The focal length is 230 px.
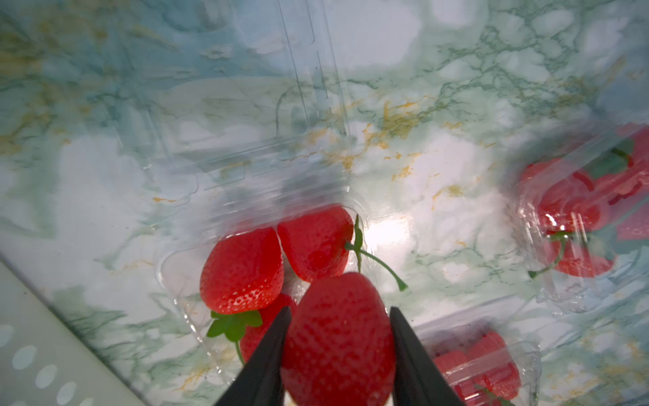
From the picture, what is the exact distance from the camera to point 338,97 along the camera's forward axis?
0.386 ft

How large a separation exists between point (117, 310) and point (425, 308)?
0.700 feet

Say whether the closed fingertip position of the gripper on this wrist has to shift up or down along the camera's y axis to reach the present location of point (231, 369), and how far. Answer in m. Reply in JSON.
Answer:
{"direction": "down", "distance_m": 0.081}

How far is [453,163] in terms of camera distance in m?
0.14

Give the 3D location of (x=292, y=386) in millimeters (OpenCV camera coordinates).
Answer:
(-14, 58, 73)

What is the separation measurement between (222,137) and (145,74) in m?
0.04

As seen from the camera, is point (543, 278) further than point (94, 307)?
Yes

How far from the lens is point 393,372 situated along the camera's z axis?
76 millimetres

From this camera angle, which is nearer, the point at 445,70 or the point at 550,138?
the point at 445,70

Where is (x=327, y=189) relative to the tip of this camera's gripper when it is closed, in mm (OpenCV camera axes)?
(-5, -51, 40)

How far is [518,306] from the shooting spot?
0.20m

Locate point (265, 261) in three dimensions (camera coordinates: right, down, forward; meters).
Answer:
(-0.036, 0.034, 0.117)

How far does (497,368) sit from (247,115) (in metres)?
0.24

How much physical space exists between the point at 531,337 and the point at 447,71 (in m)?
0.26

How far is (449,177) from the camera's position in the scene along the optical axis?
0.14 m

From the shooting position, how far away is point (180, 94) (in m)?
0.11

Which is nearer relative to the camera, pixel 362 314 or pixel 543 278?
pixel 362 314

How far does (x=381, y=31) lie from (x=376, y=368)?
13.1cm

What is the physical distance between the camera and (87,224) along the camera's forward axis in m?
0.12

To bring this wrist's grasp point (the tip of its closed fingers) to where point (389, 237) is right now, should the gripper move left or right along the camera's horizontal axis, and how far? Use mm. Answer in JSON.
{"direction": "right", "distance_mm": 37}

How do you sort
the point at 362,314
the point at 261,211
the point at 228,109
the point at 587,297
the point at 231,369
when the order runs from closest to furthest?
the point at 362,314 < the point at 228,109 < the point at 261,211 < the point at 231,369 < the point at 587,297

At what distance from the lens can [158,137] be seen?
0.370 feet

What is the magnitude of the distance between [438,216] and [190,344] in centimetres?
19.3

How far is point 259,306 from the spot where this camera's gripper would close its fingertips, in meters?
0.05

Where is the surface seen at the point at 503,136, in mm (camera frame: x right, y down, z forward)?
(103, -31, 140)

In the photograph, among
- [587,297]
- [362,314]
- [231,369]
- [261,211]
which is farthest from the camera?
[587,297]

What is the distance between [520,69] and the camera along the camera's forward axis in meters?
0.13
